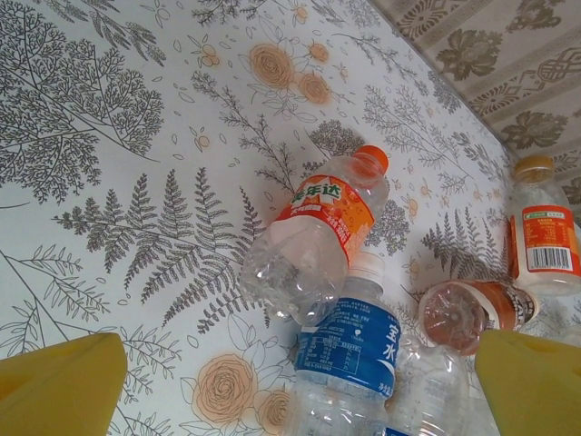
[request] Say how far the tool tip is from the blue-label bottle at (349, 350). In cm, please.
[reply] 11.6 cm in a straight line.
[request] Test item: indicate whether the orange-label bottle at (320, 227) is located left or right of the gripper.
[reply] Pretty sure it's right.
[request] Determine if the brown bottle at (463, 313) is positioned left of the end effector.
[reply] nope
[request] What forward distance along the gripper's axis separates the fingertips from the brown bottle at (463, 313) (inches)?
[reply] 5.5 in in the pointing direction.
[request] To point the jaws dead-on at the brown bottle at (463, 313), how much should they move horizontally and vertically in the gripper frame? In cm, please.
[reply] To center the brown bottle at (463, 313) on the tool axis, the gripper moves 12.7 cm to the right and 11.0 cm down.
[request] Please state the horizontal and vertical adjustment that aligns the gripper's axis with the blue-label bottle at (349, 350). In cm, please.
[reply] The in-plane displacement from the gripper axis to the blue-label bottle at (349, 350) amounts to 3.0 cm to the right and 8.2 cm down.
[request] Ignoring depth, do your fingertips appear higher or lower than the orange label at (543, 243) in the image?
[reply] The fingertips are lower in the image.
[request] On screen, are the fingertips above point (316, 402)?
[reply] Yep.
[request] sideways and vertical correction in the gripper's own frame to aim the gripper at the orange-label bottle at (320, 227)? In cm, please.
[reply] Shift 1.3 cm to the right and 2.2 cm down.
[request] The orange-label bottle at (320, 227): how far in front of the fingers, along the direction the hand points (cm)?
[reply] Still 11.2 cm.
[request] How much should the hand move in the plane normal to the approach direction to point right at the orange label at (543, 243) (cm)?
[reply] To line the gripper up with the orange label at (543, 243) in its own frame, it should move 25.6 cm to the right and 11.0 cm down.
